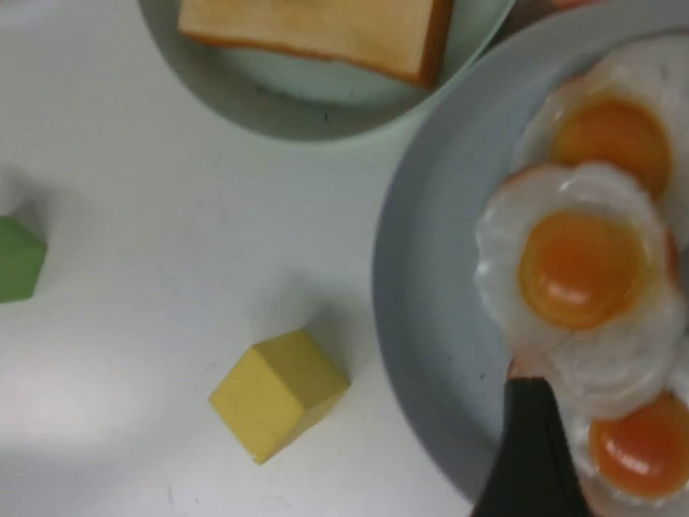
> would the fried eggs be more than 0.1 m across
nope
> Camera-to-fried eggs range in m? A rough figure will do.
0.22 m
